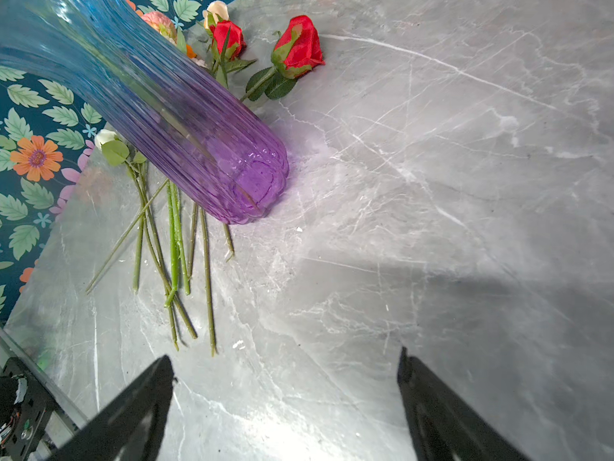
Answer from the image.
Operator: Splitting the image with a vertical line between the red rose at x=296, y=53 and the vase, is the red rose at x=296, y=53 in the right or left part?
Robot: right
Operator: Scanning the camera image from right to left, does the vase show up earlier than the gripper?
Robot: no
